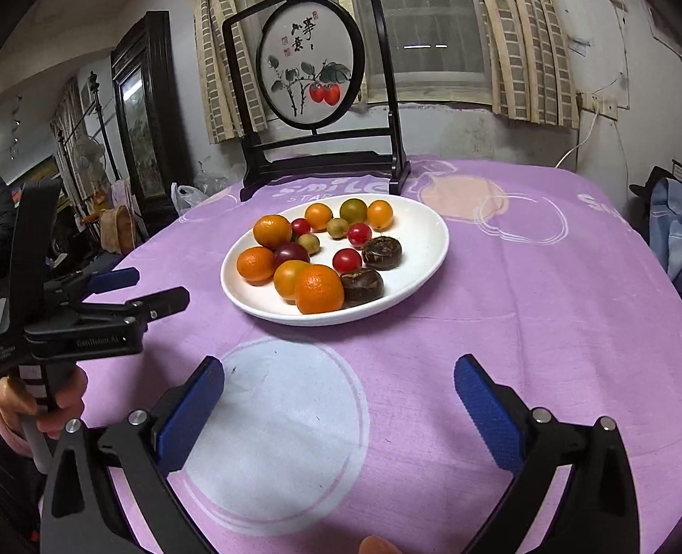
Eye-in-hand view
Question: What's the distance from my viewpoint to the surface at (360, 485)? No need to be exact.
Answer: approximately 13 centimeters

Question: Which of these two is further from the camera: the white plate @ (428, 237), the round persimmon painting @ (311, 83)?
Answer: the round persimmon painting

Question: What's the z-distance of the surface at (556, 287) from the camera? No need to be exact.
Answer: approximately 22 centimeters

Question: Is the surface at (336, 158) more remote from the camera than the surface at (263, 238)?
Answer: yes

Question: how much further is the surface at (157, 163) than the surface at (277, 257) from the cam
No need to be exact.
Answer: approximately 101 centimeters

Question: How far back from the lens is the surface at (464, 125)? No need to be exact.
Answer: approximately 88 centimeters

